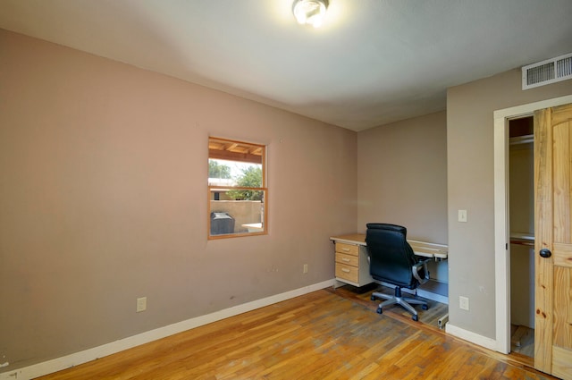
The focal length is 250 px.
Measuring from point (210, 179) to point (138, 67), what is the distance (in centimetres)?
124

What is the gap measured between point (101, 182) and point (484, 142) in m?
3.51

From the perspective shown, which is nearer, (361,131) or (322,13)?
(322,13)

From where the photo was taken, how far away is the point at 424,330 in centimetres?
263

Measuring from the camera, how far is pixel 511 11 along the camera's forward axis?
1584mm

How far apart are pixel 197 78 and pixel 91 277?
2.05 metres

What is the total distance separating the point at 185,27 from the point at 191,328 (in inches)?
107

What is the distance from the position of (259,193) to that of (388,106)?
6.59 feet

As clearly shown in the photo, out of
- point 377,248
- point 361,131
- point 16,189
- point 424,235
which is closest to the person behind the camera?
point 16,189

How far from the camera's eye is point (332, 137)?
4070 mm

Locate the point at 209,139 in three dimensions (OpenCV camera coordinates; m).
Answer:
(-0.85, -0.57, 2.82)

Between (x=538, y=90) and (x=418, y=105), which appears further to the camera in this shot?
(x=418, y=105)

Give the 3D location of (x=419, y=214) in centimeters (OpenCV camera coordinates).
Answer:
(192, 35, 364)

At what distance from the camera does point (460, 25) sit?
1.72m

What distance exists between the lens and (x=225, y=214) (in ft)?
9.71

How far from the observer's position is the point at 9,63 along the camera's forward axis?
6.07 ft

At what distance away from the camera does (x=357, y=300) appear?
3.39 meters

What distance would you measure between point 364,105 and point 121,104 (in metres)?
2.69

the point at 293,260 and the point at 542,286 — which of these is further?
the point at 293,260

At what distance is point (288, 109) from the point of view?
3.44 metres

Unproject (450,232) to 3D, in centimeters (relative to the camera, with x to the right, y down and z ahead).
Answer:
(171, 45, 263)

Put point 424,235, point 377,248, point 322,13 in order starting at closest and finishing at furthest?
point 322,13 → point 377,248 → point 424,235

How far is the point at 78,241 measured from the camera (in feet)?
6.80
